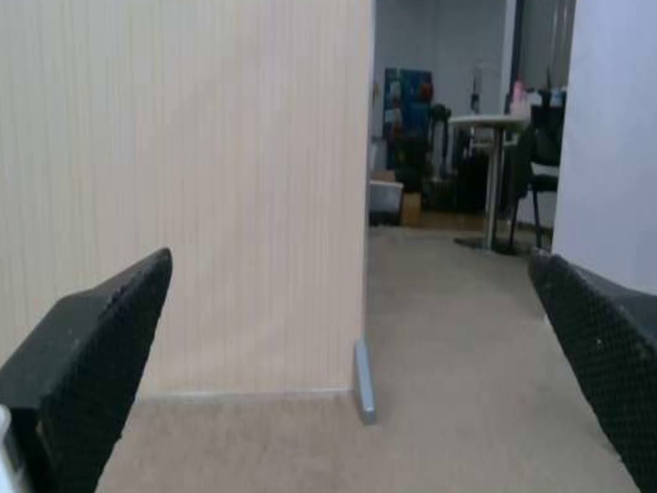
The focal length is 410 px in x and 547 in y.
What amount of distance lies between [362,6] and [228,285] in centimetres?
58.6

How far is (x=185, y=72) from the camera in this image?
2.953 feet

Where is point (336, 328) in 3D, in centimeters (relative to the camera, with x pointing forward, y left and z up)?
(106.4, -2.1, -16.1)

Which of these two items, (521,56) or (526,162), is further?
(521,56)

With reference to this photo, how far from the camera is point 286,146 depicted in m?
0.958

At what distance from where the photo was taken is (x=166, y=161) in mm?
931

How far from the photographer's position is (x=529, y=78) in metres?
4.408

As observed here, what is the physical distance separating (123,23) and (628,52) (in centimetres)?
152.7

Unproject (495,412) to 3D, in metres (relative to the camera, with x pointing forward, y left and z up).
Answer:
(1.025, -0.419, -0.313)

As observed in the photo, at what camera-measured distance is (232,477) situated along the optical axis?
30.53 inches

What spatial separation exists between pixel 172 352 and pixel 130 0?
0.625 meters

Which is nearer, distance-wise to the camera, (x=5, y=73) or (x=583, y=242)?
(x=5, y=73)

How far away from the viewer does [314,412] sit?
39.34 inches

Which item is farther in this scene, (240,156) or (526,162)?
(526,162)

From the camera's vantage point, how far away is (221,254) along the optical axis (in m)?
0.989

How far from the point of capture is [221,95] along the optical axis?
0.919m

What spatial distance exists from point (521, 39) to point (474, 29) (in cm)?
129.0

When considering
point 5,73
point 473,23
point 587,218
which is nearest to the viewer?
point 5,73

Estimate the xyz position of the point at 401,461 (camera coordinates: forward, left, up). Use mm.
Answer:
(843, -152, -336)

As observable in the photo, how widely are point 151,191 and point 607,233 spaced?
1453 mm

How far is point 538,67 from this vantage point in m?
4.288

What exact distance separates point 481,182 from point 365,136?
414.5cm

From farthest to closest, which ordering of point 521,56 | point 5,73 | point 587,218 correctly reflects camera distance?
point 521,56 > point 587,218 > point 5,73
